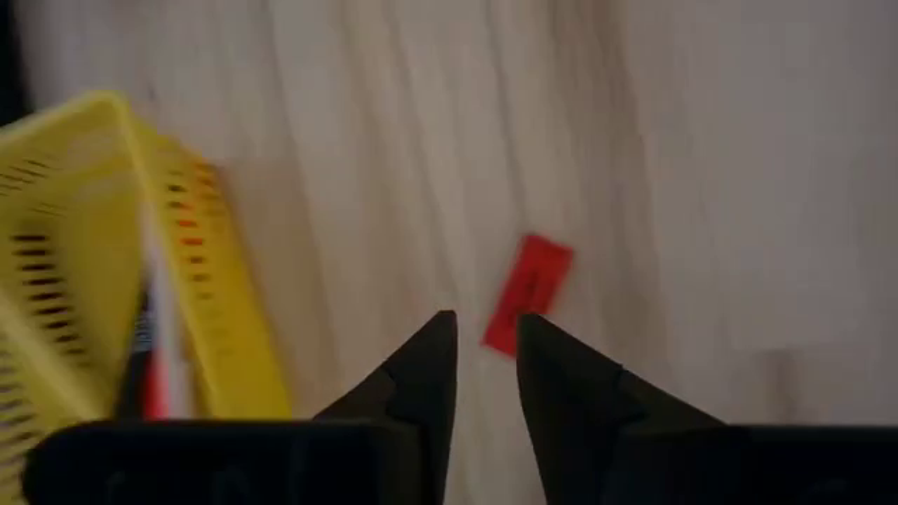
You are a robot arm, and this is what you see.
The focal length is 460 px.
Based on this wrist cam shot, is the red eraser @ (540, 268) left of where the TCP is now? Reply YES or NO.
NO
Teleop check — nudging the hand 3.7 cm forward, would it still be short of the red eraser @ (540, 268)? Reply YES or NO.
YES
